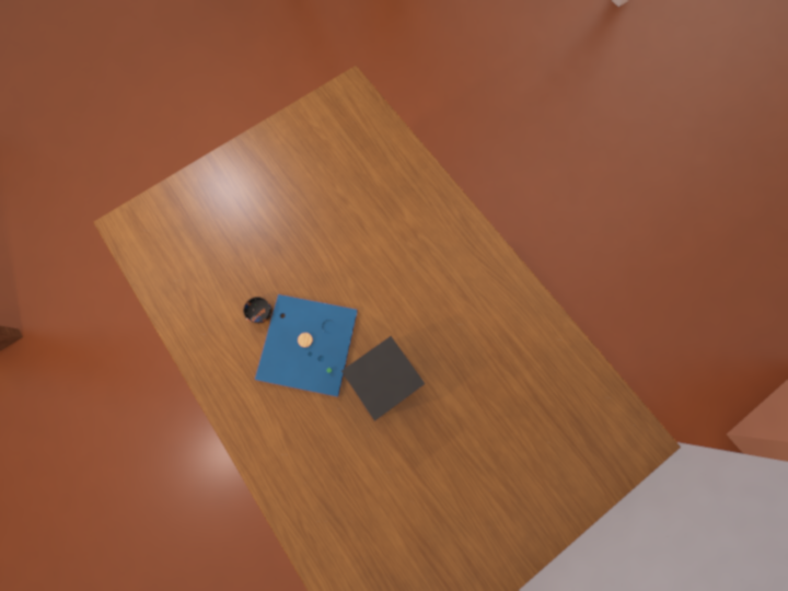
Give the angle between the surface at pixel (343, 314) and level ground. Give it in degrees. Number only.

0

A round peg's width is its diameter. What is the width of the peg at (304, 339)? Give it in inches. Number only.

1.2

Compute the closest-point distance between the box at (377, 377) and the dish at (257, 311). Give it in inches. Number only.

8.1

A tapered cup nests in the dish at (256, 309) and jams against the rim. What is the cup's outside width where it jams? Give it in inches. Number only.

2.1

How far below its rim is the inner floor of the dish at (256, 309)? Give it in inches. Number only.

0.8

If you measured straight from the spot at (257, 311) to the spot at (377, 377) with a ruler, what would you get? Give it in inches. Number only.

12.3

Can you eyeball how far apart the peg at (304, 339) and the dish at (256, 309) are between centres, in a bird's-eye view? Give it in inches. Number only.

4.9

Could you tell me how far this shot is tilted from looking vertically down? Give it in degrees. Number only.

14

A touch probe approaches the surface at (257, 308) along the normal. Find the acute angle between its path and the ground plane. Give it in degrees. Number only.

89

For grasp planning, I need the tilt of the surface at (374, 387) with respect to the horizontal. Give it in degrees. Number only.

0

